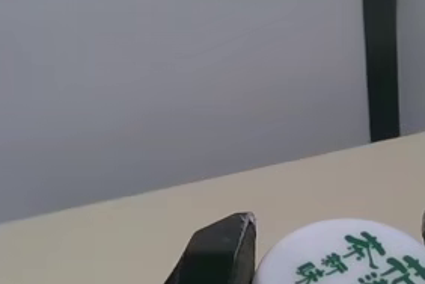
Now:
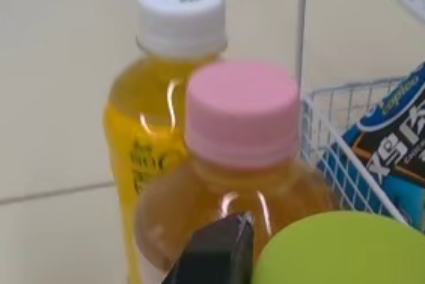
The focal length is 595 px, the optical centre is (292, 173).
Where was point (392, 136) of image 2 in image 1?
out of view
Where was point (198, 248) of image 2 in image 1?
on the gripper
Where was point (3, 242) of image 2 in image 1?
out of view
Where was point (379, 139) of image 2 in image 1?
out of view
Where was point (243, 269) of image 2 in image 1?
on the gripper
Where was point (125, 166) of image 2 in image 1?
out of view
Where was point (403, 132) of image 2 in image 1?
out of view
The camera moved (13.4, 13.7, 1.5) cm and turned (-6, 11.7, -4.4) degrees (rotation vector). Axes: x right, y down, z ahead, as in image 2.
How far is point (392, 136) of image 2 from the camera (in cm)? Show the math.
Match in image 1: out of view, so can't triangulate
Depth by eye ≈ 28.7 cm
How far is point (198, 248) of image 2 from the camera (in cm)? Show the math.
Match in image 1: it moves with the camera, so can't triangulate
Depth by eye ≈ 8.0 cm
